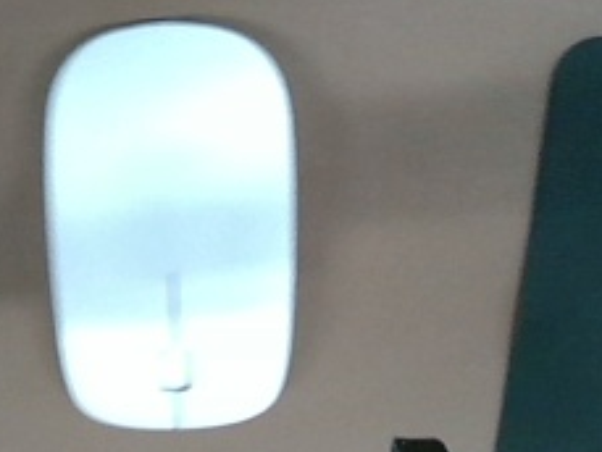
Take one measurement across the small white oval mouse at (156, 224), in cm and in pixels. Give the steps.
Real span ~ 6.1 cm
Edges: (48, 224), (295, 224)
Span in the image = 295 - 48 = 247 px
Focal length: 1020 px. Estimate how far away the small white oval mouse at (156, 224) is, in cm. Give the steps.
Depth = focal length * real span / span in the image = 1020 * 6.1 / 247 = 25.2 cm
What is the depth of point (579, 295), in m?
0.27
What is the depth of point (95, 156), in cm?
24.8
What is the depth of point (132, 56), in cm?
24.3
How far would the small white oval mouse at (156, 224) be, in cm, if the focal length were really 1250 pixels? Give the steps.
Depth = focal length * real span / span in the image = 1250 * 6.1 / 247 = 30.9 cm
